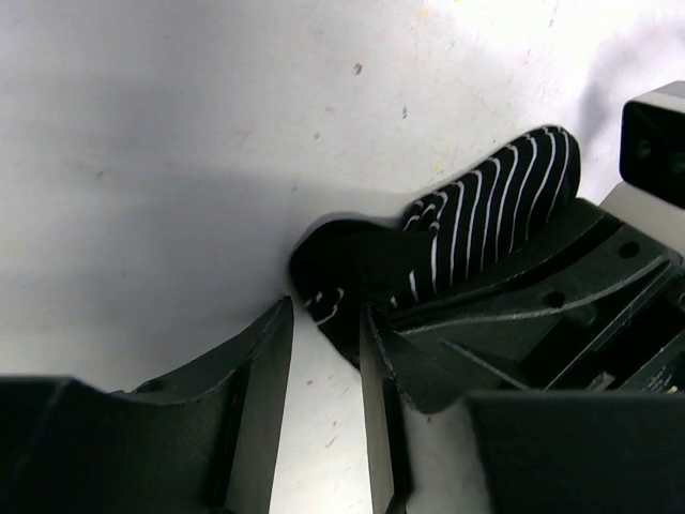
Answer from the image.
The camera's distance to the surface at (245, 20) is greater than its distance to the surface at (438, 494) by 5.8 centimetres.
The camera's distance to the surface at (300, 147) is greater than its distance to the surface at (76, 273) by 2.2 centimetres.
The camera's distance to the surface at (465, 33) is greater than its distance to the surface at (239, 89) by 3.6 centimetres.
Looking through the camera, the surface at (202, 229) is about 11.8 centimetres away.
